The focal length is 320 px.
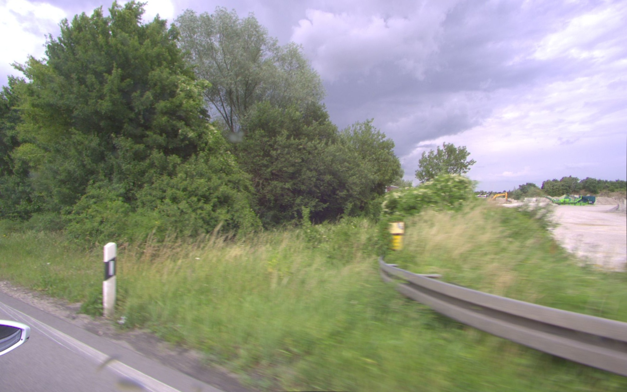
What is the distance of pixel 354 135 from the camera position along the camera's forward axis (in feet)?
94.2

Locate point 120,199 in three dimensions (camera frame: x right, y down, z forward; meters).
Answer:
(-6.61, -0.09, 10.95)

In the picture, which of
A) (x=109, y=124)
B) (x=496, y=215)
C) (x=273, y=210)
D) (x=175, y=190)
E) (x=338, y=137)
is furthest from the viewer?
(x=338, y=137)

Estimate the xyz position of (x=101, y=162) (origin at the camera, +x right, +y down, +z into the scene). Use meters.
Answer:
(-7.73, -1.37, 11.65)

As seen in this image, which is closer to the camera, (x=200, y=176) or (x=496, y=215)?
(x=496, y=215)

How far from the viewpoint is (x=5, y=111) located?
18920 millimetres

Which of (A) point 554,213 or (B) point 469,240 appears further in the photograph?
(A) point 554,213

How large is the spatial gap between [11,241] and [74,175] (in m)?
4.45

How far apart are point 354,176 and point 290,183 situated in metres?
5.42

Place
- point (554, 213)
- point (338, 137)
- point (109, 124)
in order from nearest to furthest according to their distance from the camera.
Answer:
point (554, 213)
point (109, 124)
point (338, 137)

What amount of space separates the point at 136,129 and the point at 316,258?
8.12m

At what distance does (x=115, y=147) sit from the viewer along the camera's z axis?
540 inches

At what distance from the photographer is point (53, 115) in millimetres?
13114

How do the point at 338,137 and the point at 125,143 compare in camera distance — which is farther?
the point at 338,137

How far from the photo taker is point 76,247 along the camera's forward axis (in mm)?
10097

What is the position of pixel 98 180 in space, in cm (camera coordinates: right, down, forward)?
(-824, -79, 1227)

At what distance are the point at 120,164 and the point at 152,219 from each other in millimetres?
3578

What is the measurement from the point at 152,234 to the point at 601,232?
37.3m

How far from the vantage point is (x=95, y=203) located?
11235 mm

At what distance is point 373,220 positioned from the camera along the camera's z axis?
24416 mm

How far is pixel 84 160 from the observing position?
11825 millimetres

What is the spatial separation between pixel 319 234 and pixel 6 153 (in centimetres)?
2067

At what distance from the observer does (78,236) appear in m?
12.1
